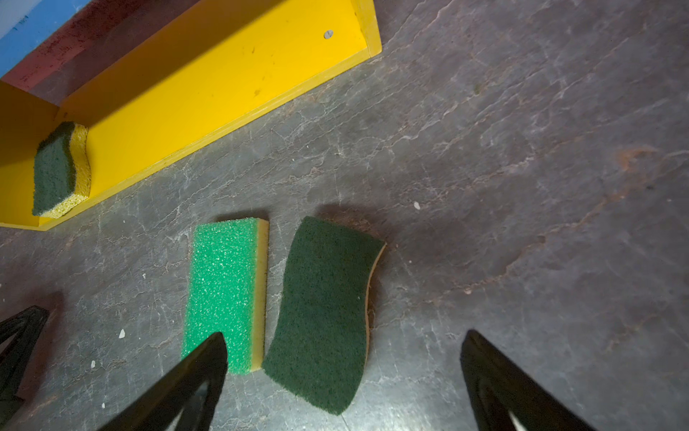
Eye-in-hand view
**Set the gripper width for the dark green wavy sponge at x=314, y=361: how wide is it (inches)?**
2.5

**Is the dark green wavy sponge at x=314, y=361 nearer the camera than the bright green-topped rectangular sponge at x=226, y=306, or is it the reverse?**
dark green wavy sponge

